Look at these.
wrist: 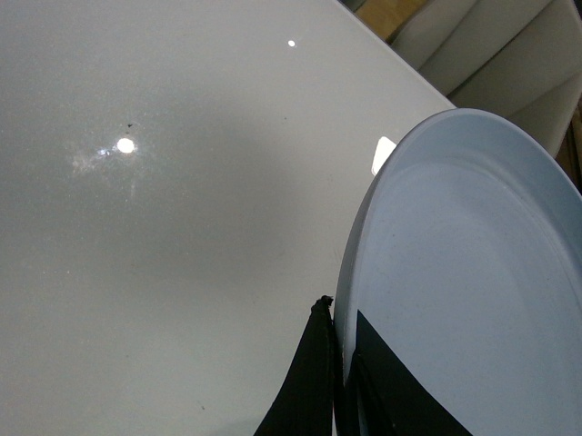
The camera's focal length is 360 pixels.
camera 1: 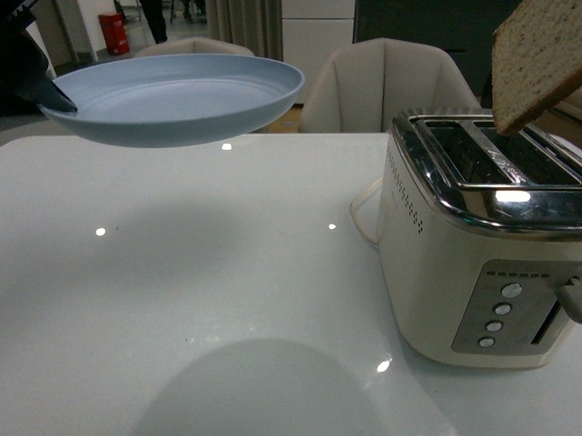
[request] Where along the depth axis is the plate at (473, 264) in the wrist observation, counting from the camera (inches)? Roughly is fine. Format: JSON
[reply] {"result_in": 6}
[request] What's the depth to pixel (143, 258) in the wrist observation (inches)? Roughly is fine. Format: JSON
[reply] {"result_in": 12}
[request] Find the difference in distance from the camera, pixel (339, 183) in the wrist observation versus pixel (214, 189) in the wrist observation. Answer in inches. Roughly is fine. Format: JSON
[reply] {"result_in": 4}
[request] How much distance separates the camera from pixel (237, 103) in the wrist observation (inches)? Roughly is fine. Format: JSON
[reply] {"result_in": 16}
